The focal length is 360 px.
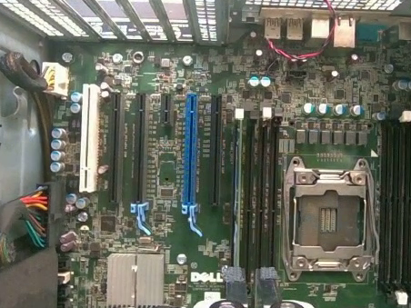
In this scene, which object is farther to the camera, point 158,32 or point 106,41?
point 106,41

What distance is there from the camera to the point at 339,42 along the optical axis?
0.878 ft

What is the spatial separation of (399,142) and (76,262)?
0.955 feet

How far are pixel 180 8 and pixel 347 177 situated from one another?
0.189m

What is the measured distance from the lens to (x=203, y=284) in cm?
30.3

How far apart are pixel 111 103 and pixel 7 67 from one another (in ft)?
0.255

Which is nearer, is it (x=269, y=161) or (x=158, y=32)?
(x=158, y=32)

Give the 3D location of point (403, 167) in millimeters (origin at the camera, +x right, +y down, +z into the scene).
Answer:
(169, 12, 294)

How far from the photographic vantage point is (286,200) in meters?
0.297

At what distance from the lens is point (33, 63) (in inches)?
11.48

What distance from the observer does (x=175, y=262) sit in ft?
0.999

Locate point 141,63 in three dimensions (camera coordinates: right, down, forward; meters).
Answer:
(-0.054, -0.077, 0.306)

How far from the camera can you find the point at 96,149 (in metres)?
0.301

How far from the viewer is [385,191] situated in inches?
11.56

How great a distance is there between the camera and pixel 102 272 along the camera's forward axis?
30.7 centimetres

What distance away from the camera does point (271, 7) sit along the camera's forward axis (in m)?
0.264

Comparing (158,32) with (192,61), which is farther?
(192,61)

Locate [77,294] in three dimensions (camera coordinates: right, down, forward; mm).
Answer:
(-106, 118, 308)

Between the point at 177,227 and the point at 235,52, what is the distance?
156 millimetres

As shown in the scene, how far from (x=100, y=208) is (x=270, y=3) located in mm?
213

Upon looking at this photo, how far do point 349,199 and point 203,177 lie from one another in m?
0.125
